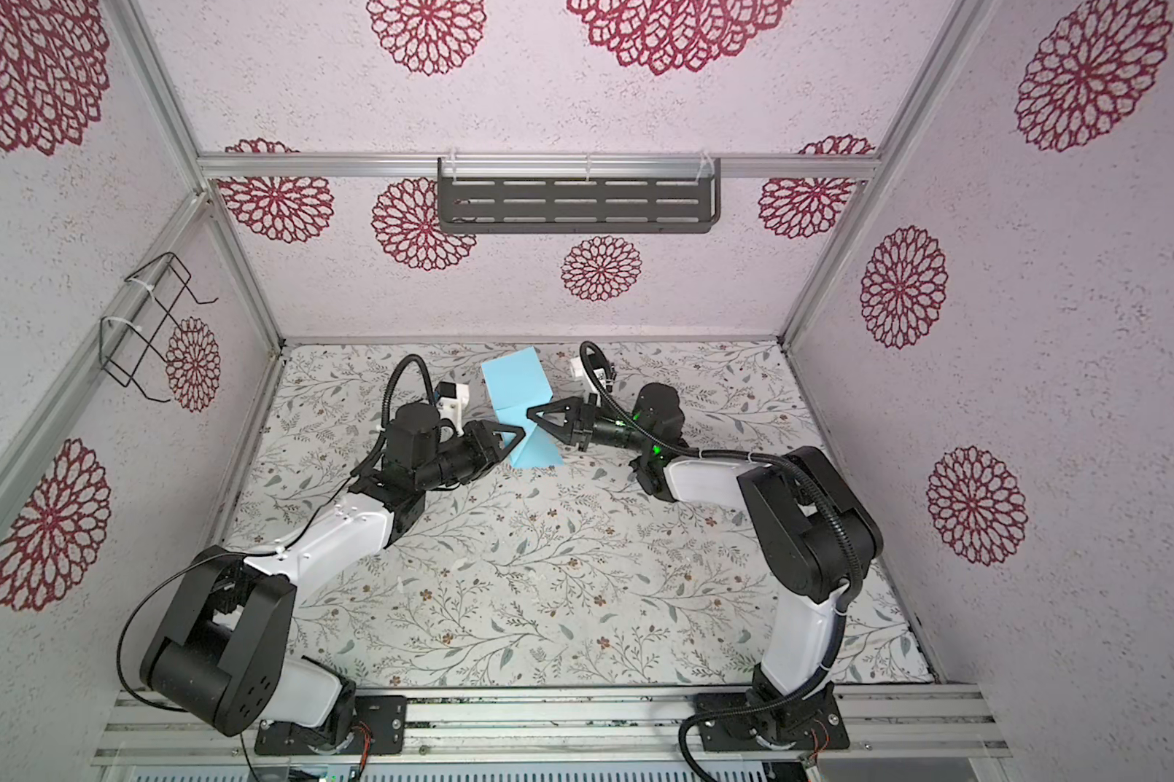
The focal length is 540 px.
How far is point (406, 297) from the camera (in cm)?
119.3
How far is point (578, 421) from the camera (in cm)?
78.5
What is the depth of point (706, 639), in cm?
83.3
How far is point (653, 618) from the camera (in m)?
0.853
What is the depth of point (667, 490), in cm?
74.2
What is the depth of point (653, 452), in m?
0.777
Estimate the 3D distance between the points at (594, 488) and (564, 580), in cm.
18.5
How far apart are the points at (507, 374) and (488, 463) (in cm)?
20.7
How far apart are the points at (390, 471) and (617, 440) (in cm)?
33.3
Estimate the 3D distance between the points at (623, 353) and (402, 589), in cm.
68.6
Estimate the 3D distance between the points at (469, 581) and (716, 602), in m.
0.398
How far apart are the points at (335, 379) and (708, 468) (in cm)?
81.3
